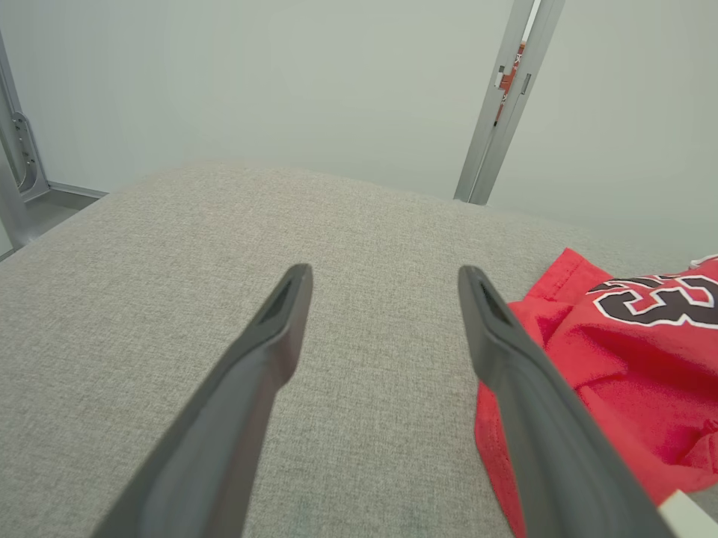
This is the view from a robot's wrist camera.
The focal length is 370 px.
Query: Compute the depth of the garment at pixel <681, 359> in camera coordinates.
Result: 19.7 cm
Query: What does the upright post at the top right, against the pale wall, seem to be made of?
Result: Metal
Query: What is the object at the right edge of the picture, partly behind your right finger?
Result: A crumpled red piece of clothing
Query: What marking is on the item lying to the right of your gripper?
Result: Black characters outlined in white
